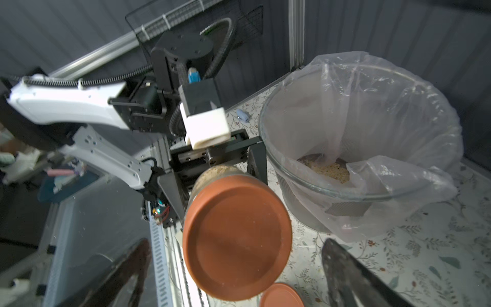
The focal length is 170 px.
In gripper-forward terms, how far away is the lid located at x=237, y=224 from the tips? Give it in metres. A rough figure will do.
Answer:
0.02 meters
